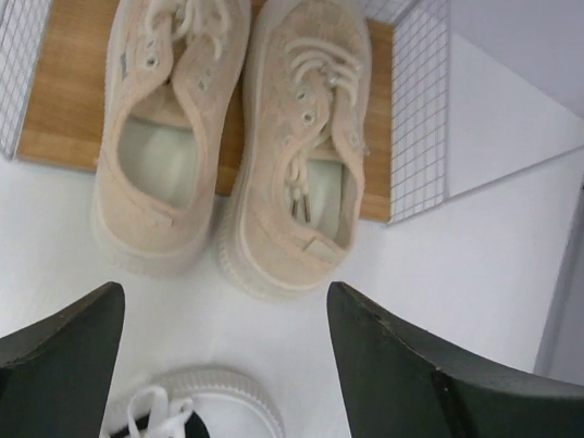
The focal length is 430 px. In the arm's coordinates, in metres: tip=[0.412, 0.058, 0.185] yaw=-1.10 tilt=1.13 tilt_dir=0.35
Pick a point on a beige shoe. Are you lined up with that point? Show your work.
Beige shoe: pixel (293, 213)
Spot straight below the gripper: (171, 318)
Error right in the picture ≈ 0.061 m
Error up in the picture ≈ 0.059 m
Picture right, in the arm's axes = (cos(yaw), sin(yaw)) = (cos(-1.10), sin(-1.10)) = (0.454, -0.891)
Picture up, in the arm's axes = (-sin(yaw), cos(yaw)) = (0.891, 0.454)
Move = error right × picture right + error up × picture up = 0.061 × (0.454, -0.891) + 0.059 × (0.891, 0.454) = (0.080, -0.028) m
Target = tip + move = (0.412, 0.058) + (0.080, -0.028) = (0.492, 0.030) m
Distance to move = √(0.080² + (-0.028)²) = 0.085 m
Lined up (within 0.02 m)? 0.085 ≥ 0.02, so no
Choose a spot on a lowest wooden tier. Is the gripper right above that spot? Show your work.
Lowest wooden tier: pixel (63, 124)
Spot straight below the gripper: (171, 318)
Error right in the picture ≈ -0.084 m
Error up in the picture ≈ 0.134 m
Picture right, in the arm's axes = (cos(yaw), sin(yaw)) = (cos(-1.10), sin(-1.10)) = (0.454, -0.891)
Picture up, in the arm's axes = (-sin(yaw), cos(yaw)) = (0.891, 0.454)
Move = error right × picture right + error up × picture up = -0.084 × (0.454, -0.891) + 0.134 × (0.891, 0.454) = (0.081, 0.136) m
Target = tip + move = (0.412, 0.058) + (0.081, 0.136) = (0.493, 0.194) m
Distance to move = √(0.081² + 0.136²) = 0.158 m
Lined up (within 0.02 m)? 0.158 ≥ 0.02, so no
